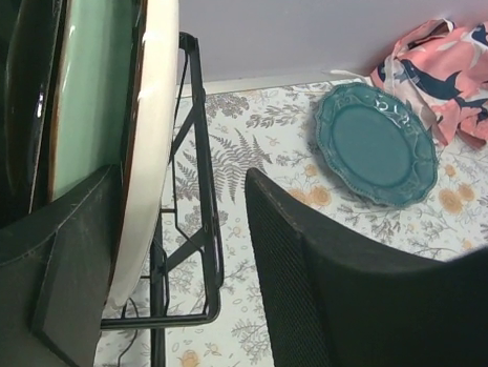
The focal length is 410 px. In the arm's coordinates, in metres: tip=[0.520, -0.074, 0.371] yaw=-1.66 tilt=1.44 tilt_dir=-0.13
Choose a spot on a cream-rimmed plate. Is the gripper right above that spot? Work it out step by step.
Cream-rimmed plate: at (155, 79)
Spot straight below the gripper: (98, 309)
Gap right in the image ≈ -0.016 m, ignoring height (the point only appears right of the landing spot because of the viewpoint)
Gap up in the image ≈ 0.013 m
Image right, in the arm's axes = (cos(yaw), sin(yaw)) = (cos(-1.66), sin(-1.66)) = (-0.089, -0.996)
Image up, in the arm's axes = (-sin(yaw), cos(yaw)) = (0.996, -0.089)
Move = gap right × image right + gap up × image up = -0.016 × (-0.089, -0.996) + 0.013 × (0.996, -0.089) = (0.014, 0.015) m
Target = tip + move = (0.520, -0.074) + (0.014, 0.015) = (0.534, -0.059) m
Distance to move = √(0.014² + 0.015²) = 0.021 m
Lined up (within 0.02 m)? 0.021 ≥ 0.02, so no
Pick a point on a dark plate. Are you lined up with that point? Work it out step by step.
Dark plate: at (14, 79)
Spot straight below the gripper: (98, 309)
Gap right in the image ≈ -0.056 m
Gap up in the image ≈ 0.005 m
Image right, in the arm's axes = (cos(yaw), sin(yaw)) = (cos(-1.66), sin(-1.66)) = (-0.089, -0.996)
Image up, in the arm's axes = (-sin(yaw), cos(yaw)) = (0.996, -0.089)
Move = gap right × image right + gap up × image up = -0.056 × (-0.089, -0.996) + 0.005 × (0.996, -0.089) = (0.010, 0.055) m
Target = tip + move = (0.520, -0.074) + (0.010, 0.055) = (0.530, -0.019) m
Distance to move = √(0.010² + 0.055²) = 0.056 m
Lined up (within 0.02 m)? 0.056 ≥ 0.02, so no
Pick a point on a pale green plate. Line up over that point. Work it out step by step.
Pale green plate: at (92, 100)
Spot straight below the gripper: (98, 309)
Gap right in the image ≈ -0.034 m
Gap up in the image ≈ 0.011 m
Image right, in the arm's axes = (cos(yaw), sin(yaw)) = (cos(-1.66), sin(-1.66)) = (-0.089, -0.996)
Image up, in the arm's axes = (-sin(yaw), cos(yaw)) = (0.996, -0.089)
Move = gap right × image right + gap up × image up = -0.034 × (-0.089, -0.996) + 0.011 × (0.996, -0.089) = (0.014, 0.033) m
Target = tip + move = (0.520, -0.074) + (0.014, 0.033) = (0.534, -0.041) m
Distance to move = √(0.014² + 0.033²) = 0.036 m
Lined up already (within 0.02 m)? 0.036 ≥ 0.02, so no
